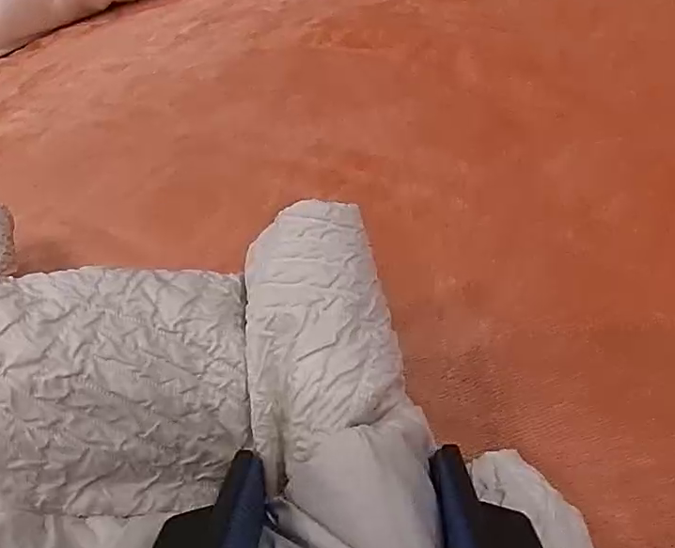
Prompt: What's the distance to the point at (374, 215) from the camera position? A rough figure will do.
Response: About 8 inches

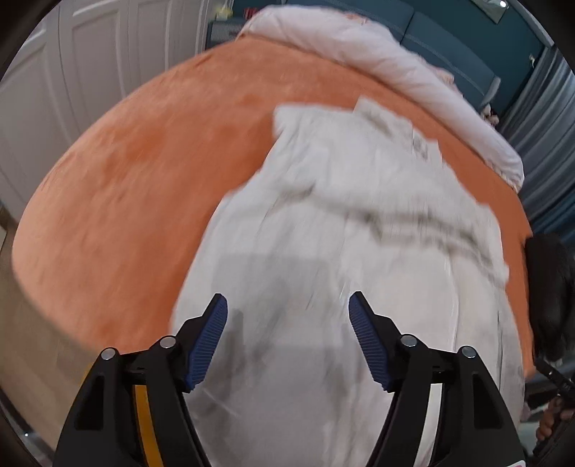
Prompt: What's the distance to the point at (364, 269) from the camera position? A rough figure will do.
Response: About 8 inches

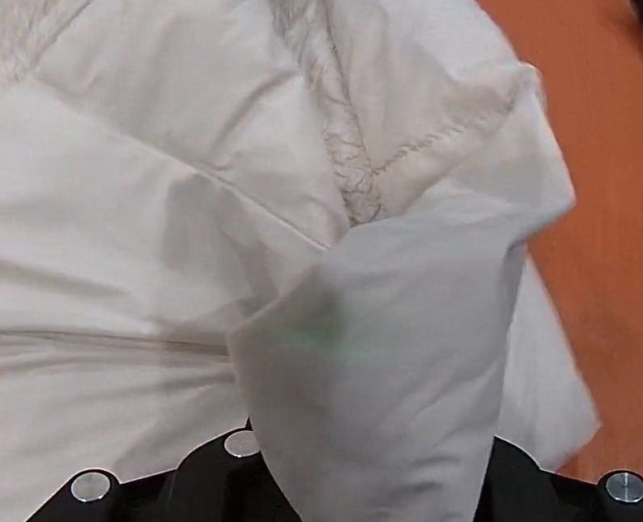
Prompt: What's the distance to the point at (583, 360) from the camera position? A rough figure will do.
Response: About 9 inches

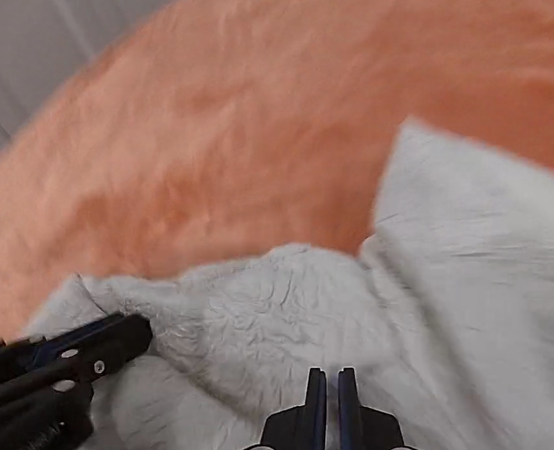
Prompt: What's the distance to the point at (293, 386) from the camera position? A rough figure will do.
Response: About 5 inches

